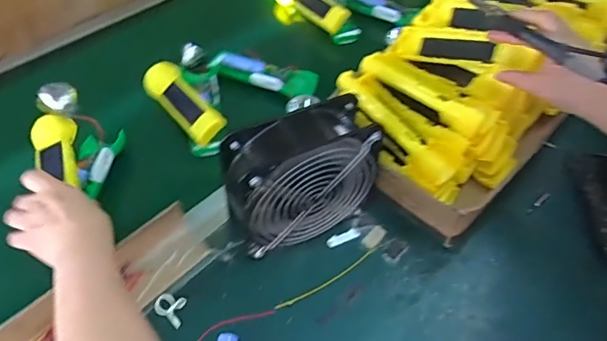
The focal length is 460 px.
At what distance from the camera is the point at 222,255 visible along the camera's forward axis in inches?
19.81

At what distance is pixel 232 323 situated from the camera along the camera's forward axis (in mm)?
456

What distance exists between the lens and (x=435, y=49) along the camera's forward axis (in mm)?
608

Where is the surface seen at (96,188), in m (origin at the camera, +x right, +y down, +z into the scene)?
(-0.234, 0.021, 0.525)

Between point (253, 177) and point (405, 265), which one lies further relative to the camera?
point (405, 265)

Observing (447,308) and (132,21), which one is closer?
(447,308)

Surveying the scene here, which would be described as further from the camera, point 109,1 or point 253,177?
point 109,1

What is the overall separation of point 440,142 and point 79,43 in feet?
2.061

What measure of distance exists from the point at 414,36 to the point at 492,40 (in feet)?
0.325

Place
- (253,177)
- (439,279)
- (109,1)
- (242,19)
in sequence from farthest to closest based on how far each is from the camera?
(242,19) > (109,1) > (439,279) > (253,177)

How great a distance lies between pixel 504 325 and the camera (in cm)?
47.4

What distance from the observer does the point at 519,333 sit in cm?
46.9

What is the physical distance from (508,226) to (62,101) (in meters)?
0.551

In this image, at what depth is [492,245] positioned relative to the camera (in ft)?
1.753

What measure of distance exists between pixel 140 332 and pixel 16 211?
0.748ft

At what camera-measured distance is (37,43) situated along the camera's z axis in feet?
2.466

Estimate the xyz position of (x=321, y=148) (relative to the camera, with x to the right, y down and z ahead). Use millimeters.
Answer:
(16, -19, 412)

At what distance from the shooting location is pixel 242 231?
50.4 centimetres

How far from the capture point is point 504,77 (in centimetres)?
52.7

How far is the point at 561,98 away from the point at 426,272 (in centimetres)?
23.1

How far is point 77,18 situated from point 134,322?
2.068 ft

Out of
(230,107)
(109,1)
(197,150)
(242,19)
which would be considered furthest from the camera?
(242,19)

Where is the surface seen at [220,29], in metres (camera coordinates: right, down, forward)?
(-0.171, -0.292, 0.957)
